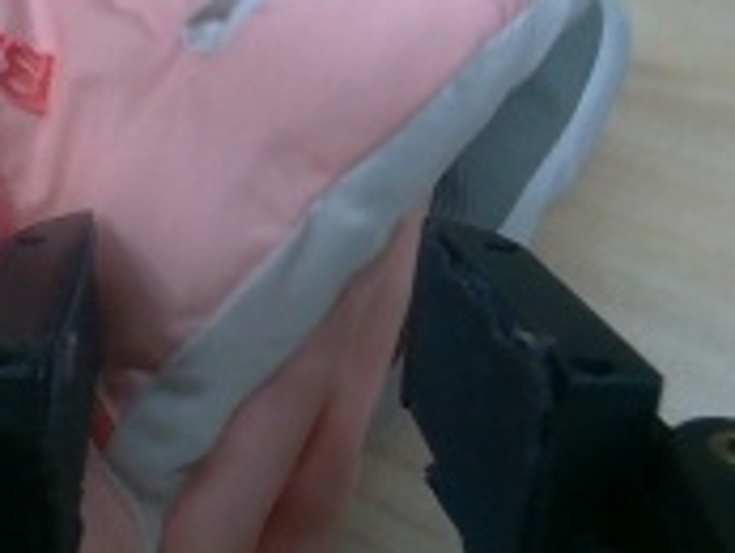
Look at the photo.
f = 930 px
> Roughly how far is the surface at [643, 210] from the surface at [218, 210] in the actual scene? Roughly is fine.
approx 13 cm
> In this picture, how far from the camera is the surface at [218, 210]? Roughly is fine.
The surface at [218, 210] sits about 9 cm away.
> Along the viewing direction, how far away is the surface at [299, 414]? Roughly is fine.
10 cm.
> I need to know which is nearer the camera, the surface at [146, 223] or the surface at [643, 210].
Going with the surface at [146, 223].
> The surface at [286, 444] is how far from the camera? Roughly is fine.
I'd say 10 cm.
